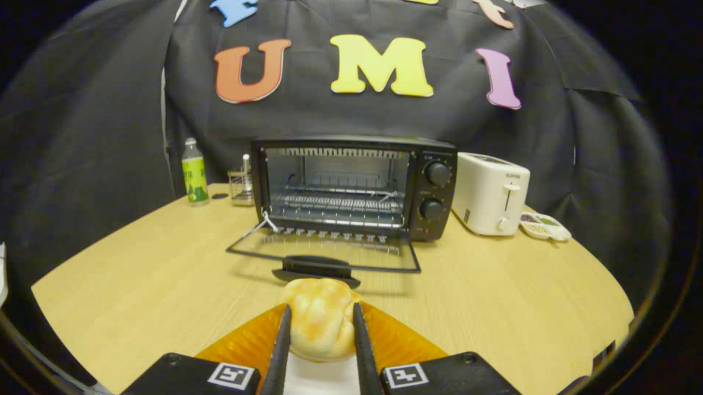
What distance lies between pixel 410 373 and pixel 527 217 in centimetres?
67.1

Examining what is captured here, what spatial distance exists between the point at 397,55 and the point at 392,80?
0.13 m

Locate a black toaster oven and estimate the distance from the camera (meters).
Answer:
(354, 183), 0.597 meters

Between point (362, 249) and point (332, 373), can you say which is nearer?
point (332, 373)

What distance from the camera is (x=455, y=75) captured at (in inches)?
27.43

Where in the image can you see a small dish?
(544,228)

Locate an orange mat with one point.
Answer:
(393, 342)

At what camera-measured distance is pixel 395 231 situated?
1.288 ft

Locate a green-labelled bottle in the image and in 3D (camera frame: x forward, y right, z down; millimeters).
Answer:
[194,174], at (520, -401, -80)

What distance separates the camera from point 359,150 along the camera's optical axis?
1.172 ft

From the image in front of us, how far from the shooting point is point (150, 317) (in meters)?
0.18

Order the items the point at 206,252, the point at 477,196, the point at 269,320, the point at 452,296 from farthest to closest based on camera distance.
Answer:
the point at 477,196, the point at 206,252, the point at 452,296, the point at 269,320

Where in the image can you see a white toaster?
[490,193]

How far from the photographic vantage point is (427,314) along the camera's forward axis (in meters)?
0.24

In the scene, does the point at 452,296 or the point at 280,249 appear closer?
the point at 452,296

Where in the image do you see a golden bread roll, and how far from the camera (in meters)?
[321,319], 0.115 meters

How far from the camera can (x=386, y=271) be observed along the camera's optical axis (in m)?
0.29

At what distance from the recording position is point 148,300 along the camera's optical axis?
204 mm

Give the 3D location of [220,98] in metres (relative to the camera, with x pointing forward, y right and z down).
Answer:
(0.727, -0.470, -0.441)

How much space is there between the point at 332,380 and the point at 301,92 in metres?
0.84

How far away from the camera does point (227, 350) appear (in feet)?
0.24

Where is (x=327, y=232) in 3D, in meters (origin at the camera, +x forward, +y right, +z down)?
(0.413, -0.041, 0.070)

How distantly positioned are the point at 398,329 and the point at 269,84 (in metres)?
0.88
